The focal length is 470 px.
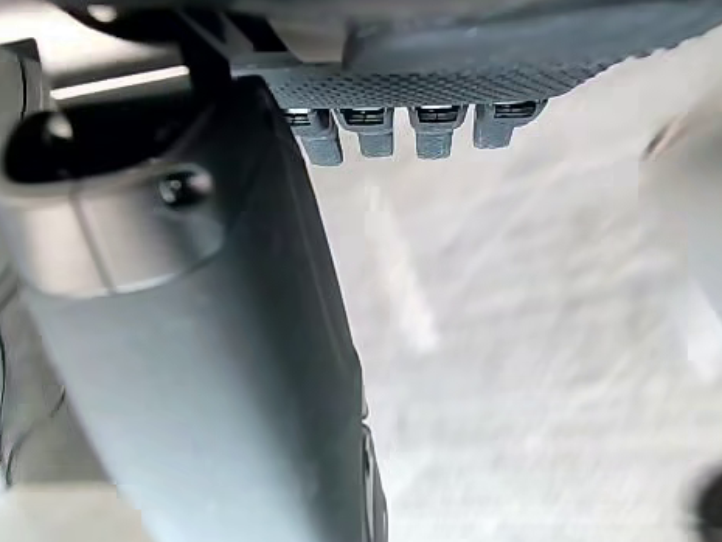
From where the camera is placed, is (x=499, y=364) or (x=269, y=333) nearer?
(x=269, y=333)

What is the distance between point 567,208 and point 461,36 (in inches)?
23.49

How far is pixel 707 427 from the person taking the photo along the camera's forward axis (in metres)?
0.597

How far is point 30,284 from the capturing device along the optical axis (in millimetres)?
53

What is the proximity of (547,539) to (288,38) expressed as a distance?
89.6 cm

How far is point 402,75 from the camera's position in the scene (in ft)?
0.255

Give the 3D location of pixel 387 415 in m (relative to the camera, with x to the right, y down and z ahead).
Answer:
(0.048, 0.253, 0.841)

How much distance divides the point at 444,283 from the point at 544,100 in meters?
0.630

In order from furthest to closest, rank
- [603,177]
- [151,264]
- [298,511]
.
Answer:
[603,177], [298,511], [151,264]

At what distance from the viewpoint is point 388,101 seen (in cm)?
8.8

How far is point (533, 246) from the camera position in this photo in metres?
0.631

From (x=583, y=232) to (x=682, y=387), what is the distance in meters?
0.241

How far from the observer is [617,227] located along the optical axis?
22.63 inches

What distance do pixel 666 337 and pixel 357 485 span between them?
0.641 metres

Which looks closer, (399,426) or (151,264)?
(151,264)

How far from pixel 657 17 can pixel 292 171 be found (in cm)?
5.4

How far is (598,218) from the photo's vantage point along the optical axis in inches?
22.90

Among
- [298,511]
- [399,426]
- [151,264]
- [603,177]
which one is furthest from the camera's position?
[399,426]

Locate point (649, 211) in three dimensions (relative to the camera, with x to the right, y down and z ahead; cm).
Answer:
(35.6, -7.2, 55.2)

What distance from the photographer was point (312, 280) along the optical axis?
74 millimetres

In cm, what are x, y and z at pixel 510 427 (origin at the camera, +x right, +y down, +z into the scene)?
(23.3, 24.5, 73.4)

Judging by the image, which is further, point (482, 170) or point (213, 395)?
point (482, 170)

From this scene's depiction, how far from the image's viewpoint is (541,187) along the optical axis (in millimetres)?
603
